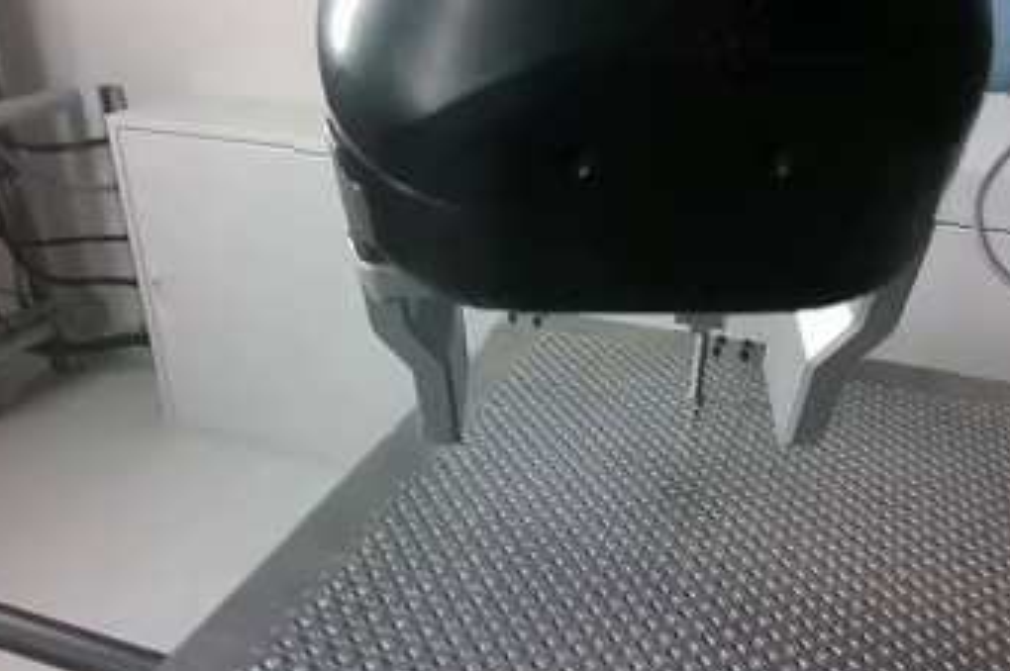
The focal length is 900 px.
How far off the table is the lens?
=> approximately 44.4 cm
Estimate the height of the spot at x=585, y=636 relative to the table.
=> approximately 0.0 cm
